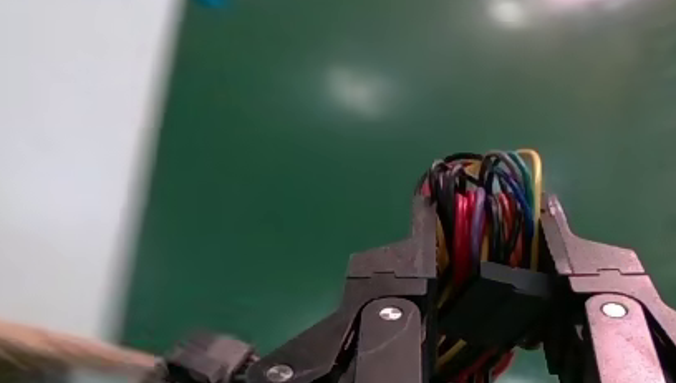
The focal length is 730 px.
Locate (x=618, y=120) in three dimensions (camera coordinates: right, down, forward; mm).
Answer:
(1310, -334, 3242)

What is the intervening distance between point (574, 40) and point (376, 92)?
1441 mm

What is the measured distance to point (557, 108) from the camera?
9.248ft

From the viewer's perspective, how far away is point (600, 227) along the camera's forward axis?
2872 millimetres

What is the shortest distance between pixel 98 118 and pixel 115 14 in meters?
0.105

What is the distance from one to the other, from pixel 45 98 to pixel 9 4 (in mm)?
80

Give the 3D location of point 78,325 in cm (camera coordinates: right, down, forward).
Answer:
(-20.0, 10.6, 59.4)

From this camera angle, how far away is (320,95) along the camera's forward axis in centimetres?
189.8

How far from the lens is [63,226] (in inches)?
23.95

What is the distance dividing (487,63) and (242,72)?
3.583 ft

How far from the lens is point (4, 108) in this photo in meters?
0.602

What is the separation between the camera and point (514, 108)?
101.28 inches

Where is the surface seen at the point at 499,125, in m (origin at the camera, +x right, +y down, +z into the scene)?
(0.565, -0.230, 2.475)

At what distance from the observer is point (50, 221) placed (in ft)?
1.977

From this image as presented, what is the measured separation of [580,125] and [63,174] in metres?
2.640

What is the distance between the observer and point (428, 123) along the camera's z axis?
217.9 cm

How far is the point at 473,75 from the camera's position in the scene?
2.432 m
